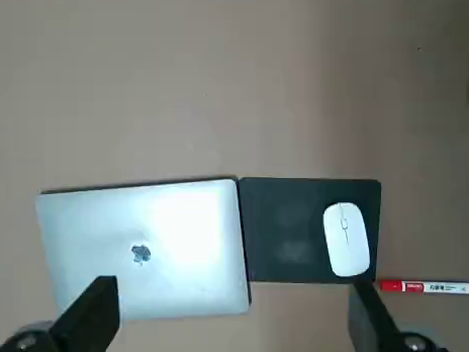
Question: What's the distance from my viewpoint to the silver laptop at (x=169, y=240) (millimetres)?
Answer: About 590 millimetres.

